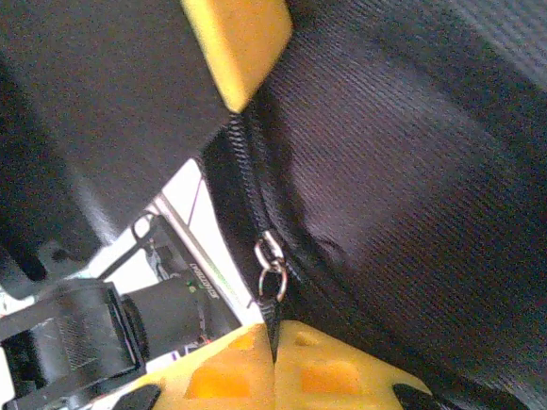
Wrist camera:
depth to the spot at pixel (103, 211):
7 cm
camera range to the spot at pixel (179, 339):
32 cm
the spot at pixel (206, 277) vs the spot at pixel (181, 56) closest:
the spot at pixel (181, 56)
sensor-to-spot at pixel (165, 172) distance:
7 cm
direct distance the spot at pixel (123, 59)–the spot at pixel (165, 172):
2 cm
